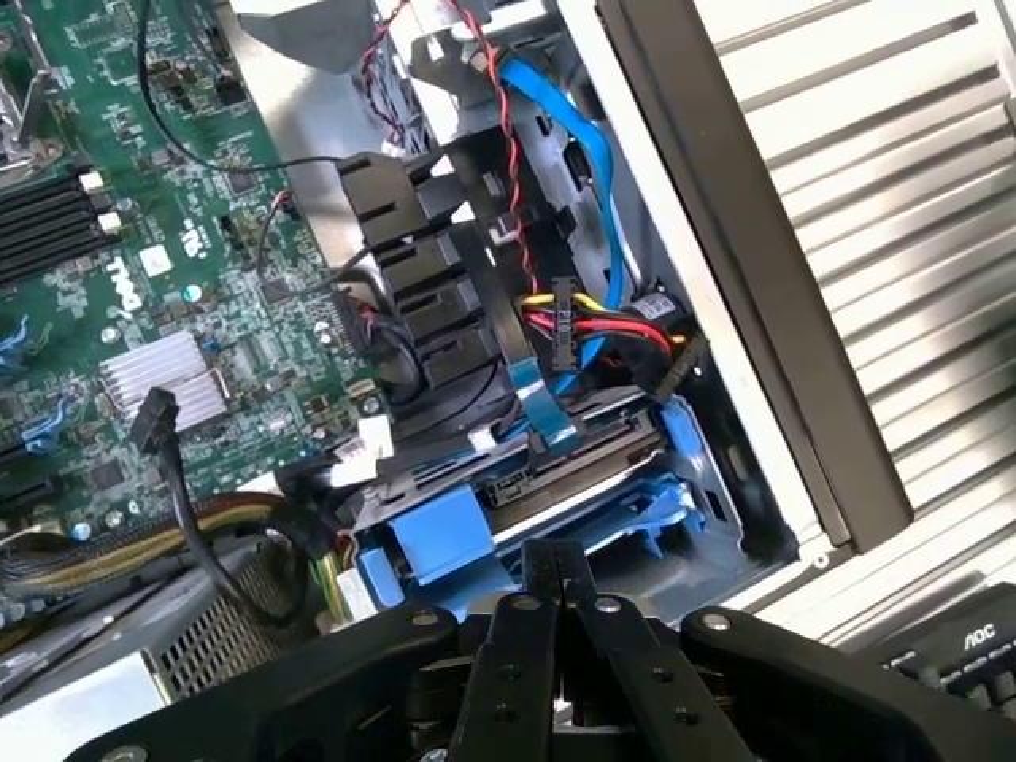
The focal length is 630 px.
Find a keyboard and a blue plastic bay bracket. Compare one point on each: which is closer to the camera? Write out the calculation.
Keyboard: at (961, 651), depth ≈ 36.4 cm
Blue plastic bay bracket: at (442, 535), depth ≈ 19.1 cm
Comparison: 19.1 < 36.4
Closer to the camera: blue plastic bay bracket
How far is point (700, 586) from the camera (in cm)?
21.8
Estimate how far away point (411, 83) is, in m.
0.26
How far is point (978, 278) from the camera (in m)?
0.41
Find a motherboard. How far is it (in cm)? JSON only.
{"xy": [146, 297], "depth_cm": 30.8}
